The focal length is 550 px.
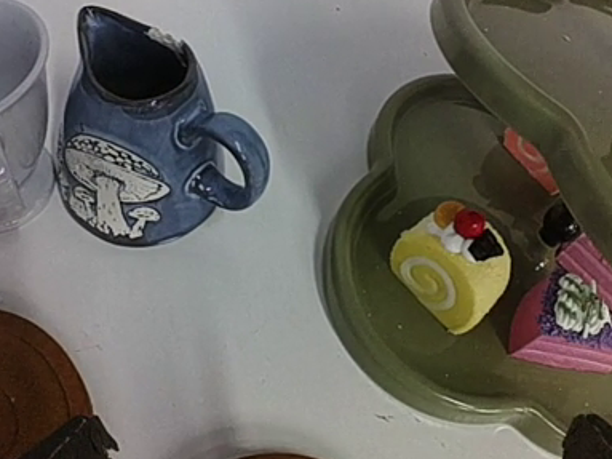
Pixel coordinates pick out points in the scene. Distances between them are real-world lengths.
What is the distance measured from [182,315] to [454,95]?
24.5 cm

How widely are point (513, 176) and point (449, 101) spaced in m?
0.07

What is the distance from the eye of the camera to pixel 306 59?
0.38 m

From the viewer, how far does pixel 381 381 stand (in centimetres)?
26.1

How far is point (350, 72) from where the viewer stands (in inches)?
14.98

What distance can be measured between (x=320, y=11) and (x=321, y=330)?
0.26 metres

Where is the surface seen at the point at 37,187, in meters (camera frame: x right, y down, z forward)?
(-0.144, -0.019, 0.270)

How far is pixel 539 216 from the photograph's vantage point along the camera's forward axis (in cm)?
33.8

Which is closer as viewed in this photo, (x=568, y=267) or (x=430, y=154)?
(x=568, y=267)

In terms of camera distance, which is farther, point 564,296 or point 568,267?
point 568,267

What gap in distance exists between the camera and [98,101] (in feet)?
0.72

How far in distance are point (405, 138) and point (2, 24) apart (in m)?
0.25

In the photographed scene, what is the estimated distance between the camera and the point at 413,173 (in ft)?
1.09

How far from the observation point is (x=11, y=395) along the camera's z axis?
0.21 meters

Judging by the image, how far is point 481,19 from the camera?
223 millimetres

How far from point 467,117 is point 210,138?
0.21 m

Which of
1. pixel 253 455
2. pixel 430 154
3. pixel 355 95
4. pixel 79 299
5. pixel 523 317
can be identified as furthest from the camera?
pixel 355 95

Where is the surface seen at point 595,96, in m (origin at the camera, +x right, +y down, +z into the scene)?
(0.125, -0.056, 0.209)

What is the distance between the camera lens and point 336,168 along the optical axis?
331 millimetres

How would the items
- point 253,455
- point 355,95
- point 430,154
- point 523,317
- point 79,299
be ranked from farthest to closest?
point 355,95, point 430,154, point 523,317, point 79,299, point 253,455

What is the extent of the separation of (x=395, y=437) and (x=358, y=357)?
0.04 m

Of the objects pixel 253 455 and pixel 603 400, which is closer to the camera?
pixel 253 455

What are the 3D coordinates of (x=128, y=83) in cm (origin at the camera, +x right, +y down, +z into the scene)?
(-8.8, -7.0, 25.3)
